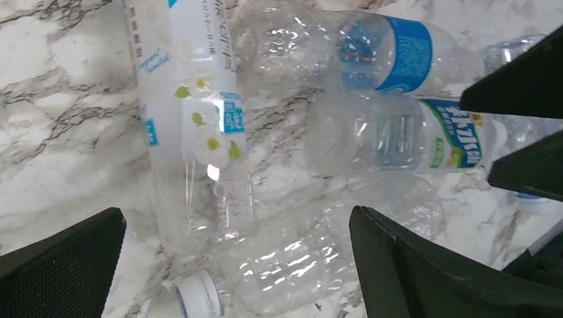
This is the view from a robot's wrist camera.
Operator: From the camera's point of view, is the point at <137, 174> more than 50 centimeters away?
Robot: No.
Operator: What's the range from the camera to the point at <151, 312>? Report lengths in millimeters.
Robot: 271 millimeters.
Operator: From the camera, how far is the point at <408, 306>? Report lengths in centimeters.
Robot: 10 centimeters.
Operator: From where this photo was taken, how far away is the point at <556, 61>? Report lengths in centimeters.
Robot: 24 centimeters.
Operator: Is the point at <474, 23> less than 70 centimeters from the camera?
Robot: Yes.
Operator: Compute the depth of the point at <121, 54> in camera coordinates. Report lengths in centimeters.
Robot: 26 centimeters.
